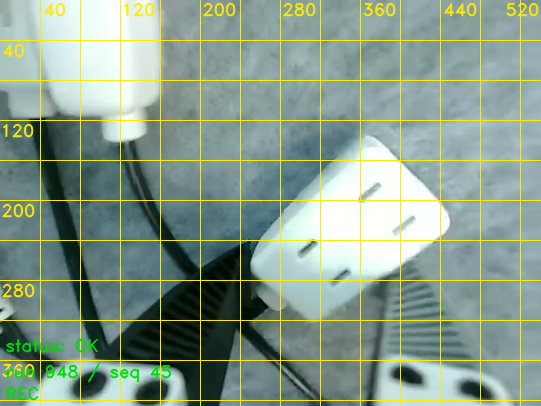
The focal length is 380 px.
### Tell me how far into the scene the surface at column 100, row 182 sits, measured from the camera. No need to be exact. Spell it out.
twelve centimetres

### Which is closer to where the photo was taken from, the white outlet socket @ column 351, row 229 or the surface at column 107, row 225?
the white outlet socket @ column 351, row 229

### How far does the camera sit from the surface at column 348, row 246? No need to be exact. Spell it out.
ten centimetres

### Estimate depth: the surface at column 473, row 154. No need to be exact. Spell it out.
nine centimetres

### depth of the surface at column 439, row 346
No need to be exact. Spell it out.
nine centimetres

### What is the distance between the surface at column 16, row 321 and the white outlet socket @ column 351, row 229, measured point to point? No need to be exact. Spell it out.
thirteen centimetres

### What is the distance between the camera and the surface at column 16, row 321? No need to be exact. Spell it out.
fifteen centimetres

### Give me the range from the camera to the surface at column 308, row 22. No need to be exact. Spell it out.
nine centimetres

